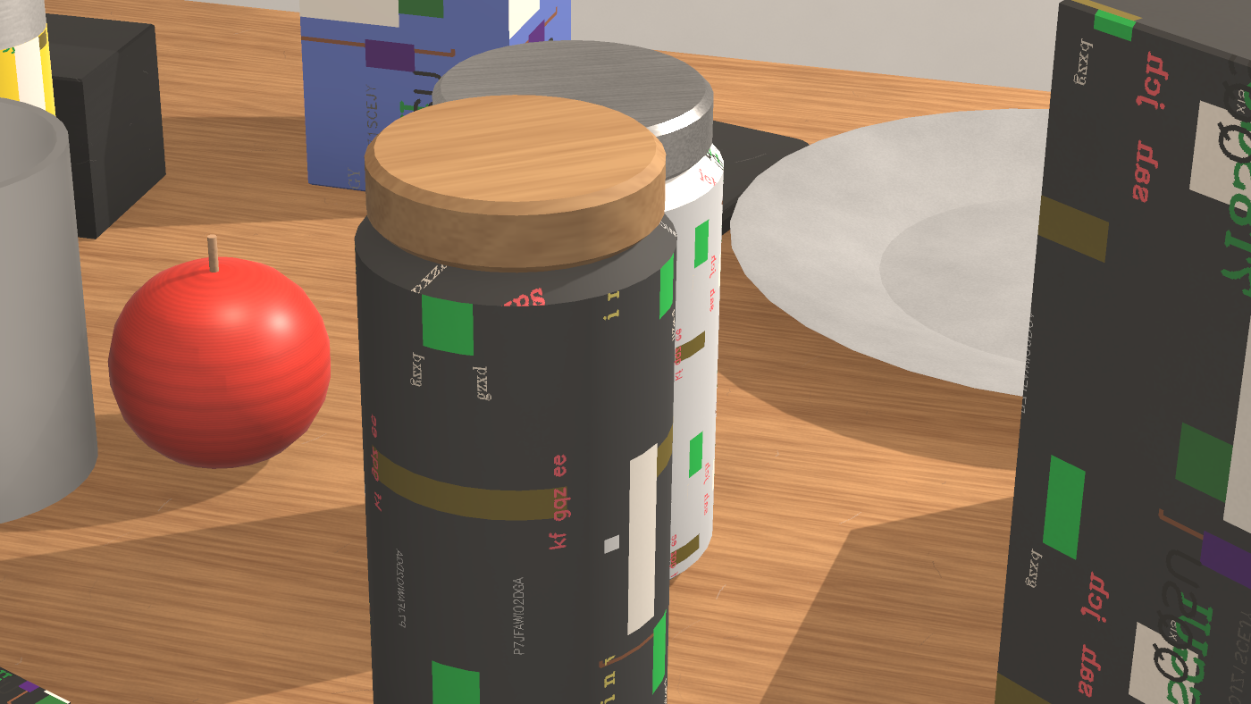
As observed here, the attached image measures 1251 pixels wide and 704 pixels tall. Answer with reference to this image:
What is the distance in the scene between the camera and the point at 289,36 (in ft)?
3.334

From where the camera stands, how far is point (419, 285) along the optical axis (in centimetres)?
49.7

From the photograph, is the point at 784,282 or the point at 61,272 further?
the point at 784,282

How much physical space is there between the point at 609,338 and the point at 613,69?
137 millimetres

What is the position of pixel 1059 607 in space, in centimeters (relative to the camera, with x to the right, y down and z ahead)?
(7.8, 4.6, 45.8)

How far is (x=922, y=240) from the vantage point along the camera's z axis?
83.5 cm

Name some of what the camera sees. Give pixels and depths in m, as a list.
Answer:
- jar (517, 404): 0.501 m

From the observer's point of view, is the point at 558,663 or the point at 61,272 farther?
the point at 61,272

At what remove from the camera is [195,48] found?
100.2 cm

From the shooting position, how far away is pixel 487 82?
61.2cm

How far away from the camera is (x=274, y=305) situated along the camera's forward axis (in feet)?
2.231

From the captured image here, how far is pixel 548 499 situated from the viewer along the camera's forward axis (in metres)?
0.512

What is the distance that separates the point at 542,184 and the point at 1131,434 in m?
0.129

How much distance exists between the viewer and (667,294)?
514 mm

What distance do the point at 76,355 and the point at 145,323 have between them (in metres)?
0.022

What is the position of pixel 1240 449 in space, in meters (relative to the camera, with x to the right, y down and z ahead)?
(0.100, 0.016, 0.414)

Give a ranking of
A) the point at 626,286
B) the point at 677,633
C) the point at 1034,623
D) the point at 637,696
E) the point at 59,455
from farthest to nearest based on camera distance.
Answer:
the point at 59,455
the point at 677,633
the point at 637,696
the point at 626,286
the point at 1034,623

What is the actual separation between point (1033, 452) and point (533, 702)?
135 millimetres
